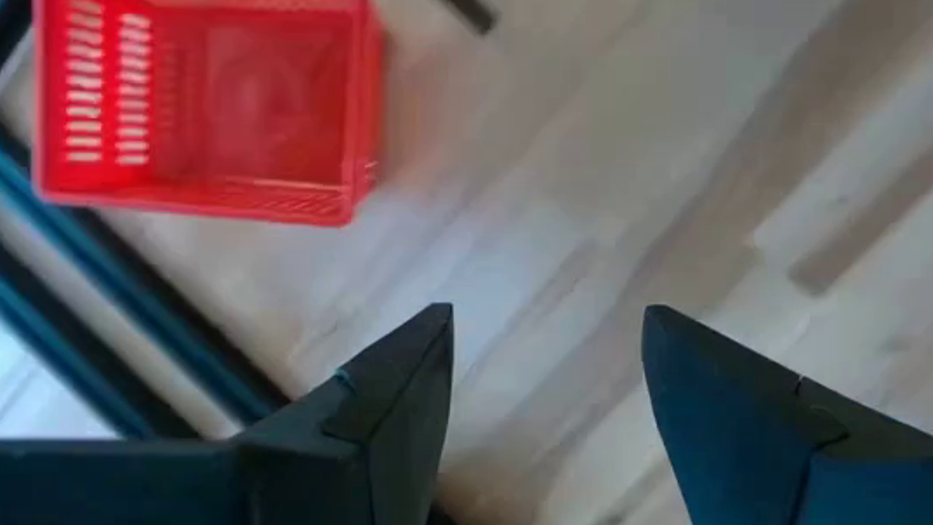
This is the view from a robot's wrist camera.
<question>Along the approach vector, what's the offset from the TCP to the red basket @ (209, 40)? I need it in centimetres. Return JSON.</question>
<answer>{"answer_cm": 21.4}</answer>
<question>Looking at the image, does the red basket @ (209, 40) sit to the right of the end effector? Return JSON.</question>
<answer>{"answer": false}</answer>
